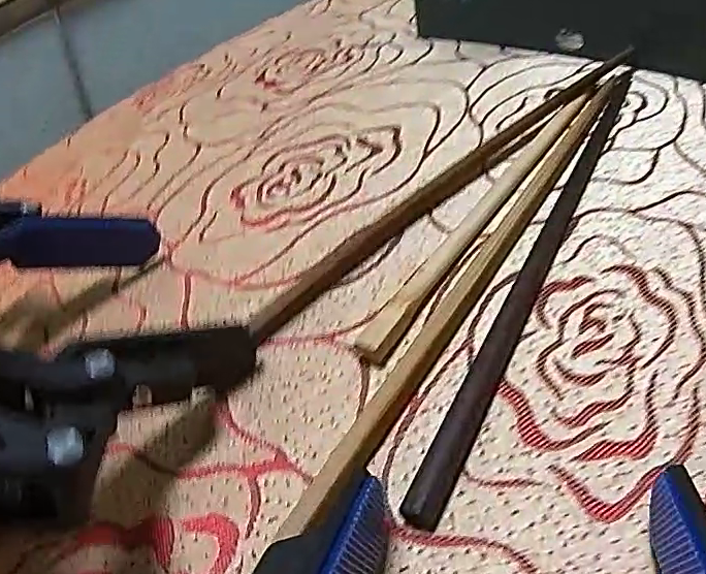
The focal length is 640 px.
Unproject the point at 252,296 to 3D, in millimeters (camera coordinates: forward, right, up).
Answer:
(199, -32, -3)

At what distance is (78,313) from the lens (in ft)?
0.704

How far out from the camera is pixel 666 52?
0.275m

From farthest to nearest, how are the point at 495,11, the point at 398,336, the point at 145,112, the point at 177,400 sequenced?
the point at 145,112, the point at 495,11, the point at 398,336, the point at 177,400

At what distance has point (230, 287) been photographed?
0.206 meters

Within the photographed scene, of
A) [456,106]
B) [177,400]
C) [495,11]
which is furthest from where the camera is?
[495,11]

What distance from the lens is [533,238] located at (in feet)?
0.638

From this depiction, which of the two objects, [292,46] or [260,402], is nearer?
[260,402]

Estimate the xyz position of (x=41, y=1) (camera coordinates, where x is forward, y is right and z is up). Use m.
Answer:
(0.623, -0.381, 0.324)

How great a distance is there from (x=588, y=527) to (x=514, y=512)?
16 millimetres

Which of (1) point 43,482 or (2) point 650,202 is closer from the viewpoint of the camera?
(1) point 43,482

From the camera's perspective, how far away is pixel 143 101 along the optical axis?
14.85 inches

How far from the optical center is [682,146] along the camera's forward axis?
8.79 inches

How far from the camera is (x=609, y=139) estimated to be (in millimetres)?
236

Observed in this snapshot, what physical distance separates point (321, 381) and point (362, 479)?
0.163 ft

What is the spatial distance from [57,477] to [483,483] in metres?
0.089

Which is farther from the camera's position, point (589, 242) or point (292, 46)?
point (292, 46)

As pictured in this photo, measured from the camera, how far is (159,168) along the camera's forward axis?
0.291 metres

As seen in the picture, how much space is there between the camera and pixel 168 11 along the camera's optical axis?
2.499 ft

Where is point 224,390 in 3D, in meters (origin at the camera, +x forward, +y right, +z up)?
(0.170, -0.036, -0.027)

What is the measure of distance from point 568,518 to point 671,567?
3.0cm

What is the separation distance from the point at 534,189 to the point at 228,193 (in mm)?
122

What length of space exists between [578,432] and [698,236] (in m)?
0.088
